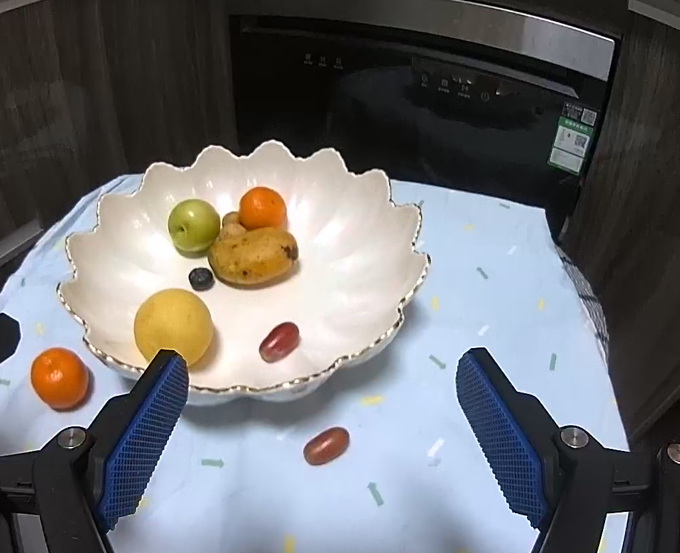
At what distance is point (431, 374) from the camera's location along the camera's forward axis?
0.939 feet

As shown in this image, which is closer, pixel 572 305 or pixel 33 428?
pixel 33 428

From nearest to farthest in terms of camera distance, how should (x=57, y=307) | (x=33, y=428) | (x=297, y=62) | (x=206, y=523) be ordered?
(x=206, y=523), (x=33, y=428), (x=57, y=307), (x=297, y=62)

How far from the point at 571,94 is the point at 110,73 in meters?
0.629

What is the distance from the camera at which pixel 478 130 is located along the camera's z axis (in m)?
0.479

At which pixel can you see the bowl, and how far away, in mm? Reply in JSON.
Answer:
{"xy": [369, 210], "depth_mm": 361}

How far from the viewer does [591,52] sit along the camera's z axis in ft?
1.099

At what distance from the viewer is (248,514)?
207mm

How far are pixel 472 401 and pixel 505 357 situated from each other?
207mm

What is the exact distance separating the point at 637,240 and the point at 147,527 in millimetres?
581

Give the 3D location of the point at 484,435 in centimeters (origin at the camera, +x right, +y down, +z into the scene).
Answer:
(3.9, 4.3, 9.9)

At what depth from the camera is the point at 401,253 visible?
1.023ft

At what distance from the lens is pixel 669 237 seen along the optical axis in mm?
393

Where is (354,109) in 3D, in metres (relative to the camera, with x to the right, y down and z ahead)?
(0.023, -0.243, 0.561)

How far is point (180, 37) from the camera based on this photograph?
0.560 metres

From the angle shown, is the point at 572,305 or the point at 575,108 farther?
the point at 575,108

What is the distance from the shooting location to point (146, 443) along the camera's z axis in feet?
0.281

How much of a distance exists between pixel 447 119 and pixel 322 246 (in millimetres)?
263
